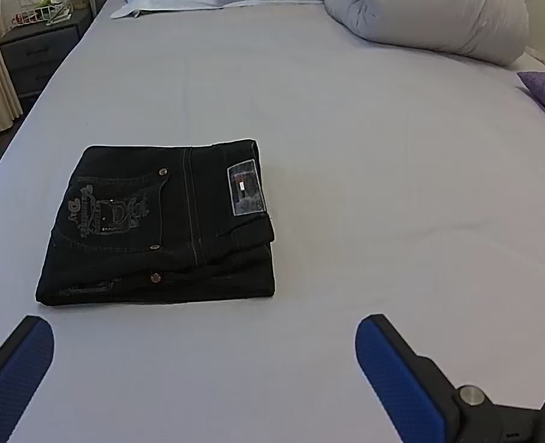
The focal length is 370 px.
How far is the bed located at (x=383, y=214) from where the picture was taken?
498 millimeters
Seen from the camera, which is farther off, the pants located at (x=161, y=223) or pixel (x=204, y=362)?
The pants located at (x=161, y=223)
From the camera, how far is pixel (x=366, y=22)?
975 millimeters
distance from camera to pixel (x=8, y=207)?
463 millimeters
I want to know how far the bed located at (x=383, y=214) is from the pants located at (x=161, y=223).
295 millimeters
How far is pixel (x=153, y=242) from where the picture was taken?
409 millimeters
